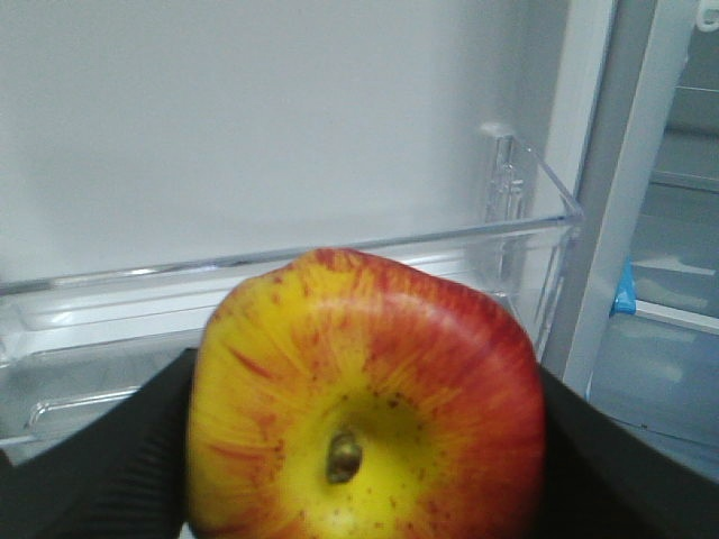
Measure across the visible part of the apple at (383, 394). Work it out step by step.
True size ~ 5.6 cm
Opposite edges: (191, 394), (542, 394)
Apparent size = 542 - 191 = 351 px
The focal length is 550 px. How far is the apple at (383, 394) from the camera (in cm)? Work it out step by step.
Distance from the camera = focal length * true size / apparent size = 550 * 5.6 / 351 = 8.8 cm
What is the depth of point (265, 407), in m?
0.075
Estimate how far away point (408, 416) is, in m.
0.078
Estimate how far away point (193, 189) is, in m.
0.293
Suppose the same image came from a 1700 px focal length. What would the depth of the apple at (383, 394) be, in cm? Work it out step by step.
Distance from the camera = focal length * true size / apparent size = 1700 * 5.6 / 351 = 27.1 cm
